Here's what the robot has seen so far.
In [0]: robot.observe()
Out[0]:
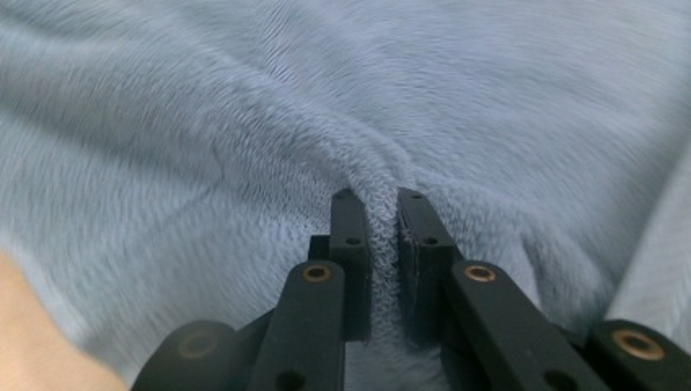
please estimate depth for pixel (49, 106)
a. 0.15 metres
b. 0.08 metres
a
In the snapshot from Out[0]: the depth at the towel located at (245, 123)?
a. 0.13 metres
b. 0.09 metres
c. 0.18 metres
a
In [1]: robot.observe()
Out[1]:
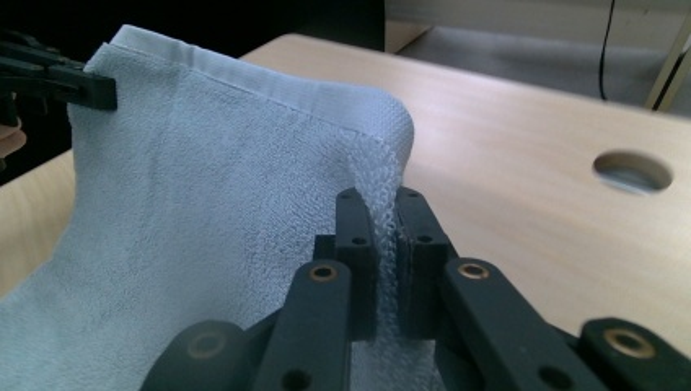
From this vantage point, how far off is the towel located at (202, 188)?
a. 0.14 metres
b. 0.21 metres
b
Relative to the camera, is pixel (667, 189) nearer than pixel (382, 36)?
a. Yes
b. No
a
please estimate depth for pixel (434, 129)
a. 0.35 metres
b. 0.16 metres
a
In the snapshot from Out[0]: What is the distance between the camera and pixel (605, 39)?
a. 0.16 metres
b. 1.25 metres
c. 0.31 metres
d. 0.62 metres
a
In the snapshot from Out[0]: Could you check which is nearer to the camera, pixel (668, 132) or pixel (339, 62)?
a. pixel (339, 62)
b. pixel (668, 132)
b
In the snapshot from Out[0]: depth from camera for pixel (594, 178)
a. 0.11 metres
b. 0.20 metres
a
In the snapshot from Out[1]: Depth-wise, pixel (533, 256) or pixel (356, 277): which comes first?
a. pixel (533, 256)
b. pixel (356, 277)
b
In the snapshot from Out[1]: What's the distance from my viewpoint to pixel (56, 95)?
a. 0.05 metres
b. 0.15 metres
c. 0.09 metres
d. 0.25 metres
d
